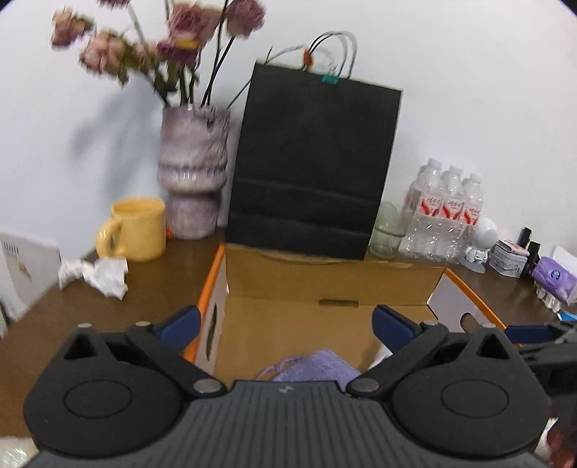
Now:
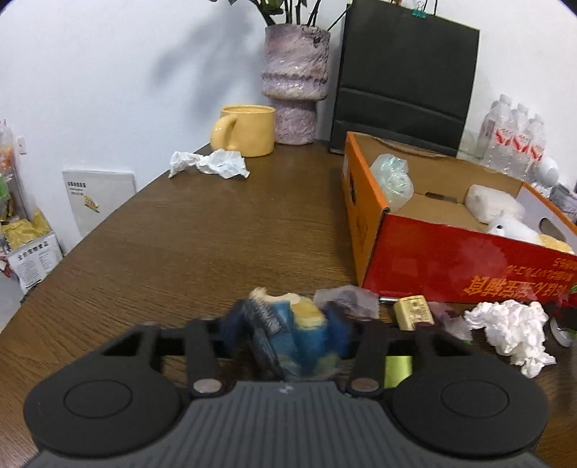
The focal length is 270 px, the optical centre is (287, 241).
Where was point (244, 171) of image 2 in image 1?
[121, 289]
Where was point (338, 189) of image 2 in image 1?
hidden
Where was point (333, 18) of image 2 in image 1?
[236, 90]
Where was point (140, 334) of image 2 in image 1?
on the gripper
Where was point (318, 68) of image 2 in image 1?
[212, 155]
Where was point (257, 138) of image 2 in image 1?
[145, 240]
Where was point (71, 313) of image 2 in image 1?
out of view
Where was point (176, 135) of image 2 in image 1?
[92, 215]
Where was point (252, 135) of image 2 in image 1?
[140, 238]
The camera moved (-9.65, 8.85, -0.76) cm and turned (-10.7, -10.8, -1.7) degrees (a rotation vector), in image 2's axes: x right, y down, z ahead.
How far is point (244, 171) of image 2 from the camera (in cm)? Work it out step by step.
Same point in image 1: (121, 289)
Lens distortion: too large to triangulate
Depth by eye ≈ 33.8 cm
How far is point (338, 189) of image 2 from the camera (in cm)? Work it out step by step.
Same point in image 1: hidden, so can't triangulate
Depth by eye ≈ 34.8 cm
